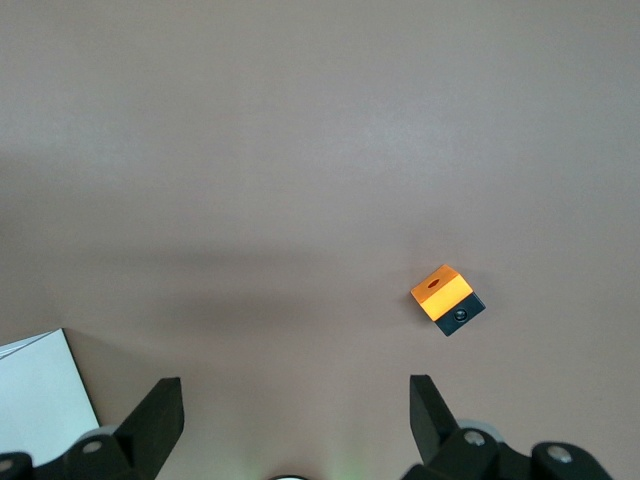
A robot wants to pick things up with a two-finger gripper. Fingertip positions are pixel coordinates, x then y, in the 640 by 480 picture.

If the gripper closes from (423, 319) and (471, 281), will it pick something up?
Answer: Yes

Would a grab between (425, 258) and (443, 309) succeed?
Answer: No

